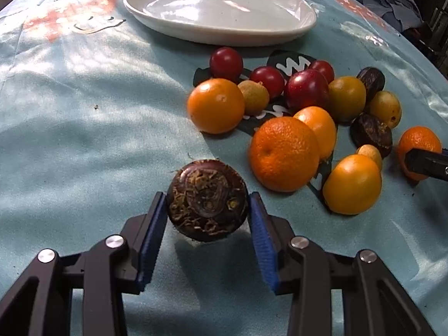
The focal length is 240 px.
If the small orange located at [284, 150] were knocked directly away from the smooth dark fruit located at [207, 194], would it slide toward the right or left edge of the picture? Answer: Right
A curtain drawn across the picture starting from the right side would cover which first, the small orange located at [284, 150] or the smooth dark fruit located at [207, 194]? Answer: The small orange
